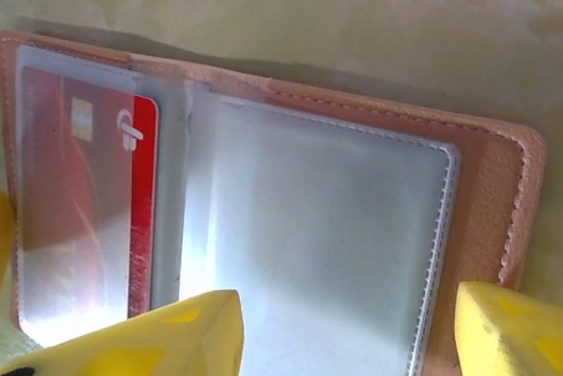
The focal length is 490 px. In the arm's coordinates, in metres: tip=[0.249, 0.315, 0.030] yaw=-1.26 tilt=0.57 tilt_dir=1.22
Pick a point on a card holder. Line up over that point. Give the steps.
Card holder: pixel (281, 155)
Spot straight below the gripper: (379, 278)
Offset right in the image ≈ -0.024 m
Offset up in the image ≈ 0.027 m
Image right, in the arm's axes = (cos(yaw), sin(yaw)) = (cos(-1.26), sin(-1.26)) = (0.306, -0.952)
Image up, in the arm's axes = (-sin(yaw), cos(yaw)) = (0.952, 0.306)
Move = offset right * image right + offset up * image up = -0.024 * (0.306, -0.952) + 0.027 * (0.952, 0.306) = (0.018, 0.031) m
Target = tip + move = (0.249, 0.315) + (0.018, 0.031) = (0.267, 0.346) m
Length of the move = sqrt(0.018^2 + 0.031^2) = 0.036 m
Lined up before the move (within 0.02 m)? 0.036 >= 0.02, so no
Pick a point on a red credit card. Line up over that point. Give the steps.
Red credit card: pixel (88, 136)
Spot straight below the gripper: (379, 278)
Offset right in the image ≈ -0.084 m
Offset up in the image ≈ 0.030 m
Image right, in the arm's axes = (cos(yaw), sin(yaw)) = (cos(-1.26), sin(-1.26)) = (0.306, -0.952)
Image up, in the arm's axes = (-sin(yaw), cos(yaw)) = (0.952, 0.306)
Move = offset right * image right + offset up * image up = -0.084 * (0.306, -0.952) + 0.030 * (0.952, 0.306) = (0.003, 0.089) m
Target = tip + move = (0.249, 0.315) + (0.003, 0.089) = (0.252, 0.404) m
Length of the move = sqrt(0.003^2 + 0.089^2) = 0.089 m
Lined up before the move (within 0.02 m)? 0.089 >= 0.02, so no
